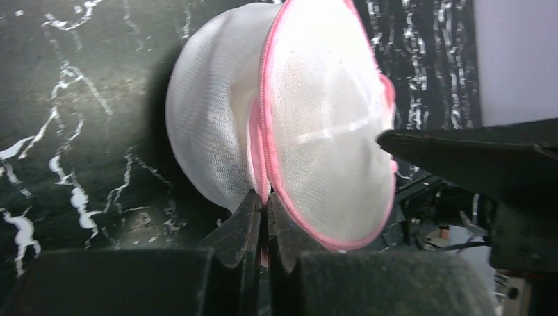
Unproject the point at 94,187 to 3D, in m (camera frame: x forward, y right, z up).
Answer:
(0.198, -0.125, -0.020)

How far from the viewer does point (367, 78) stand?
0.19 meters

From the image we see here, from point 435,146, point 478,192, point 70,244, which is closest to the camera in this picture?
point 435,146

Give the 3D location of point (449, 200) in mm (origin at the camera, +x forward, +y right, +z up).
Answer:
(459, 257, -64)

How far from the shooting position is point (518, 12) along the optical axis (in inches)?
22.86

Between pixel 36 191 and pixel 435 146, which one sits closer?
pixel 435 146

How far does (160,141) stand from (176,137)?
0.06m

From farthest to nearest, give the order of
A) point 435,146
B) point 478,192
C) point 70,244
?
1. point 70,244
2. point 478,192
3. point 435,146

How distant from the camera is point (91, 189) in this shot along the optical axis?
0.20 m

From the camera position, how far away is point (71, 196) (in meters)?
0.19

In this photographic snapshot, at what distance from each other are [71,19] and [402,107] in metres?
0.39

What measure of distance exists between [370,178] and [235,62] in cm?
10.7

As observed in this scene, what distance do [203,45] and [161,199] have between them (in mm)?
118

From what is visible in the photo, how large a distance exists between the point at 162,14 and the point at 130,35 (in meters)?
0.03

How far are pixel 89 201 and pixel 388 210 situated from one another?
8.04 inches

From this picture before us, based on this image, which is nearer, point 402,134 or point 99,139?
point 402,134

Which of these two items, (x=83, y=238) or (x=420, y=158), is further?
(x=83, y=238)

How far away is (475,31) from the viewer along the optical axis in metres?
0.59

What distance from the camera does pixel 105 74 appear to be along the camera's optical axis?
202 millimetres

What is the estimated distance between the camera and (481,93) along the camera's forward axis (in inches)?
24.09

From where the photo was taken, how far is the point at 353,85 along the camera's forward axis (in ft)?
0.57

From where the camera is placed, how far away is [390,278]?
32mm

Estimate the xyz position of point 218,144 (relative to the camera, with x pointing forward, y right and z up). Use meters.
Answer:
(0.147, -0.030, 0.006)
